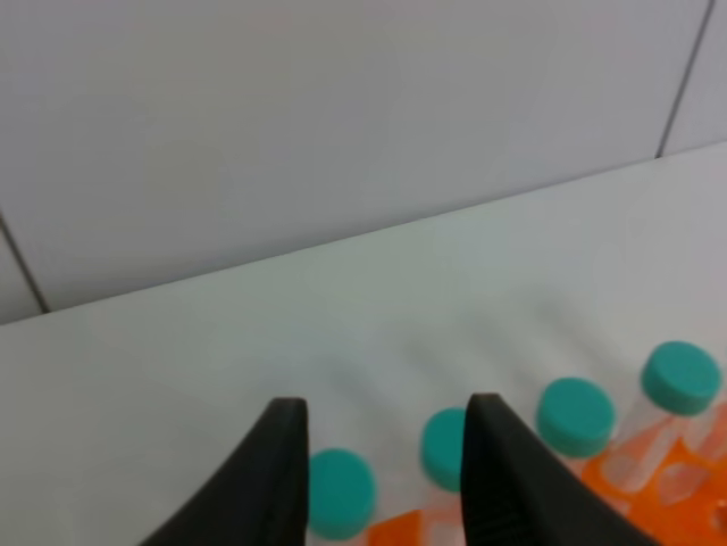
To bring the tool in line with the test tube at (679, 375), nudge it right.
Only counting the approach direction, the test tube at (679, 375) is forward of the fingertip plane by 8cm.
